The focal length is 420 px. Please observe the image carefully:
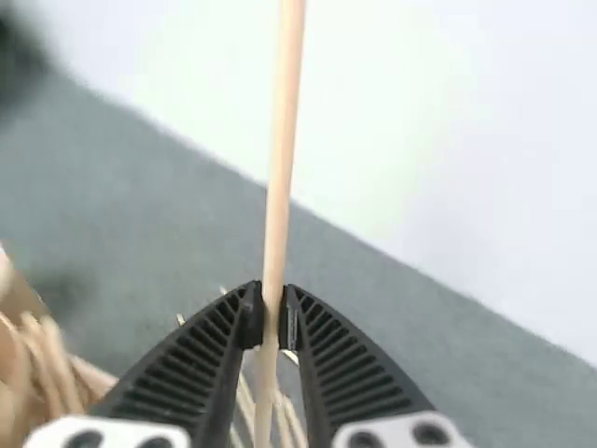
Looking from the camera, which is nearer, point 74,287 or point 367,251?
point 74,287

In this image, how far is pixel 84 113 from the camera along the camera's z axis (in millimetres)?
553

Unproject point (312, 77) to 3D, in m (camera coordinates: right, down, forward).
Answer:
(0.003, -0.155, 0.445)

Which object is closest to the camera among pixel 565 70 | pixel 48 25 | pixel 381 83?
pixel 565 70

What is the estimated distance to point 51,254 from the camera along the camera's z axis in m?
0.42

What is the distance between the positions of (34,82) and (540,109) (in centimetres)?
60.4

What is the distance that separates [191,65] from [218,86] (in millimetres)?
38

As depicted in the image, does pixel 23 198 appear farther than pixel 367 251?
No

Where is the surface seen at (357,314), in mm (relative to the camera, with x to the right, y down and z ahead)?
(58, 106, 495)

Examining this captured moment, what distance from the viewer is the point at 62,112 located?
54.1cm

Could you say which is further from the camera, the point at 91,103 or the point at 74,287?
the point at 91,103

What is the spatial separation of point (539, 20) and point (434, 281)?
332mm

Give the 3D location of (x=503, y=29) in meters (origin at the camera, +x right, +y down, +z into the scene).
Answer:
(0.164, -0.165, 0.357)

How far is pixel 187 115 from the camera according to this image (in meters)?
0.54

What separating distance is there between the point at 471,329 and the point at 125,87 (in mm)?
539

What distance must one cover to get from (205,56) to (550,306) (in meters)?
0.51

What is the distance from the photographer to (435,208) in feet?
1.62

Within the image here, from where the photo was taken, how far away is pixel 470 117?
0.41 meters

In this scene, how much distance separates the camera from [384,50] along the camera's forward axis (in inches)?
15.84

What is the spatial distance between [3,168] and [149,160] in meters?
0.15

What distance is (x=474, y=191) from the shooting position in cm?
46.4

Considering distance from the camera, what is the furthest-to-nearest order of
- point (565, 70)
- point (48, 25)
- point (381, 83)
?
point (48, 25), point (381, 83), point (565, 70)

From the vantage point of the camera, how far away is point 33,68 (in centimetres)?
57.0
